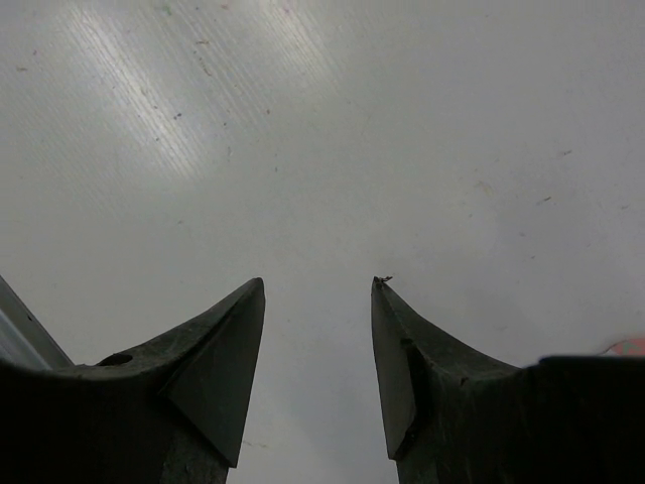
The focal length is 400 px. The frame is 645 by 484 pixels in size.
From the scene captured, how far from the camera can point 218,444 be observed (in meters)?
0.091

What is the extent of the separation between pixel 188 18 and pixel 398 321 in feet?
0.856

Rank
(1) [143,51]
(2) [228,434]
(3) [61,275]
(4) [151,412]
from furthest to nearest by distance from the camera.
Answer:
(3) [61,275] > (1) [143,51] > (2) [228,434] > (4) [151,412]

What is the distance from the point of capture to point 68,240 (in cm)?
29.0

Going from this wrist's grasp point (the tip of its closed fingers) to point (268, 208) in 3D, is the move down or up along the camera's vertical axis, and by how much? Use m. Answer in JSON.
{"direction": "up", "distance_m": 0.042}

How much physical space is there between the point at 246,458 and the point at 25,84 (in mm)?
325

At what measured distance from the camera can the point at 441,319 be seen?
1.001 feet

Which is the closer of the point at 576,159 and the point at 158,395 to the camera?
the point at 158,395

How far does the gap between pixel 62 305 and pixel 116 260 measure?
56 millimetres

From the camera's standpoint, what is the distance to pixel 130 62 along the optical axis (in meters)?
0.269

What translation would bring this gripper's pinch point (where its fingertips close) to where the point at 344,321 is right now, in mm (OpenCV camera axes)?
(16, 44, 155)

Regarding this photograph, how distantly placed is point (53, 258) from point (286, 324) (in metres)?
0.180

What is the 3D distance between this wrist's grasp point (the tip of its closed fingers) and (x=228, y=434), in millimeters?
62

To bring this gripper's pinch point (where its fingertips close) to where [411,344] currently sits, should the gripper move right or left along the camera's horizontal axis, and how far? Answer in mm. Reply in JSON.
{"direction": "right", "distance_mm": 23}

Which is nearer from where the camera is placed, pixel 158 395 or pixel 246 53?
pixel 158 395

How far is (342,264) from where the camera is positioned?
297 millimetres

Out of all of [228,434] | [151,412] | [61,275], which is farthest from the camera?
[61,275]

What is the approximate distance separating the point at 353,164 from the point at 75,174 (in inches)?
7.86

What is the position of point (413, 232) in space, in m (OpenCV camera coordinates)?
(0.061, -0.006, 0.293)

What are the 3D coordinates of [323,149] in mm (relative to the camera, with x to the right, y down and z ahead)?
(-5, -64, 281)

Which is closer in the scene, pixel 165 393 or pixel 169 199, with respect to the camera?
pixel 165 393

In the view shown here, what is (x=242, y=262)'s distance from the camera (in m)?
0.295

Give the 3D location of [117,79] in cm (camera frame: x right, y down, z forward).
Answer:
(-14.7, -11.1, 27.0)

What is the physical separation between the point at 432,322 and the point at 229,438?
0.753ft

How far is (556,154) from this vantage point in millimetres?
284

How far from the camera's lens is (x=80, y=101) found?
27.3 centimetres

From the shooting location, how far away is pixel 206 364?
8.3 cm
